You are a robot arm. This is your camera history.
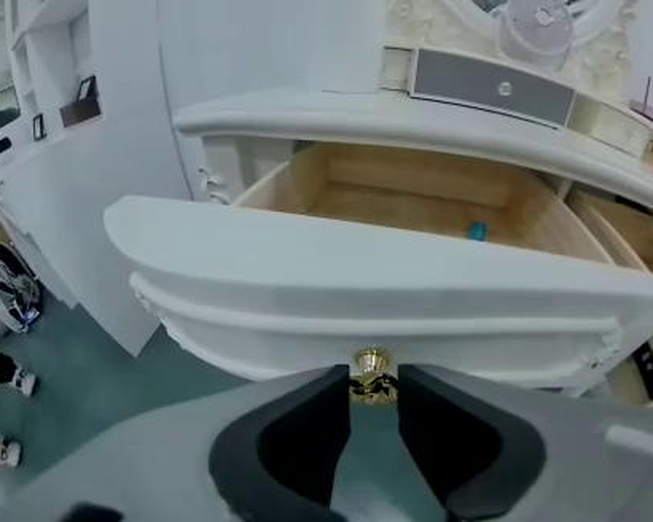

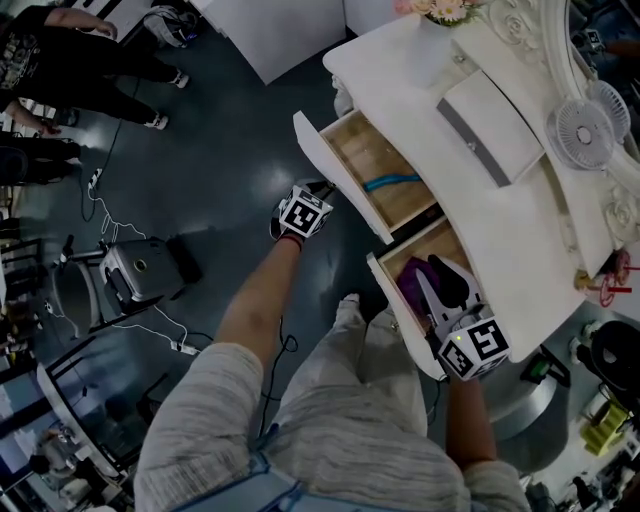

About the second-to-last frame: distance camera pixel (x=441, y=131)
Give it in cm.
17.6

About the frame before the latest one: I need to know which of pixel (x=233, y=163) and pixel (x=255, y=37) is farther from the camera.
pixel (x=255, y=37)

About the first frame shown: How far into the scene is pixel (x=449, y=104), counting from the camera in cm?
25.8

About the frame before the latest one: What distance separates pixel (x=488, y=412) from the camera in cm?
5.8

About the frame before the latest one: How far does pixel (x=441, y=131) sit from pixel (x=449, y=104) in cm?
14.3

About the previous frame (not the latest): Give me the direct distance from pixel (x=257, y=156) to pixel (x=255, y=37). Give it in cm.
51.7

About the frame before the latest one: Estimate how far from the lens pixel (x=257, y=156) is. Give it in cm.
29.4

